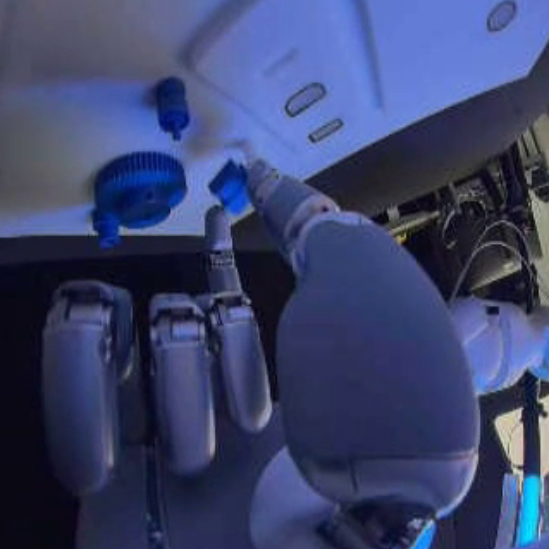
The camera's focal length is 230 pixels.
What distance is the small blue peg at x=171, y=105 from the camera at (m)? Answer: 0.080 metres
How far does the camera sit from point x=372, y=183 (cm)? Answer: 30.8 centimetres
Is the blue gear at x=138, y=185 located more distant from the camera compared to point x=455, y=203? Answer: no
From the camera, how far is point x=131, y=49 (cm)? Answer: 6.0 centimetres
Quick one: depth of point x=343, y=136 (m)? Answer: 0.165 metres
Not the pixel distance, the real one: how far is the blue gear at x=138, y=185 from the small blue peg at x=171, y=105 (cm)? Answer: 5.5 centimetres
